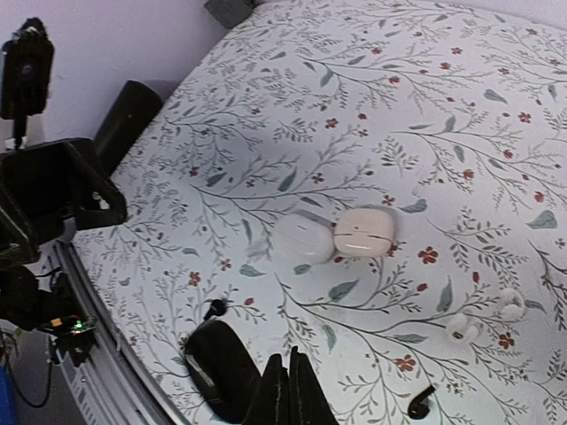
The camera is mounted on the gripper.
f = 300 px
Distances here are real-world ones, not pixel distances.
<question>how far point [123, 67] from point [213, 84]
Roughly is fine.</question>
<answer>Approximately 23 cm.</answer>
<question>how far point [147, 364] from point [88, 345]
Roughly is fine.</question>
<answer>Approximately 14 cm.</answer>
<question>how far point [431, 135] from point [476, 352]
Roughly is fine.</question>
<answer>Approximately 22 cm.</answer>
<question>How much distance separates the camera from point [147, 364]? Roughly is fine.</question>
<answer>Approximately 31 cm.</answer>
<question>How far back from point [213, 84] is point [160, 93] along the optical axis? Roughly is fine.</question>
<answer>Approximately 11 cm.</answer>
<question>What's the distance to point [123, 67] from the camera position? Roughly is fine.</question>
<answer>Approximately 54 cm.</answer>
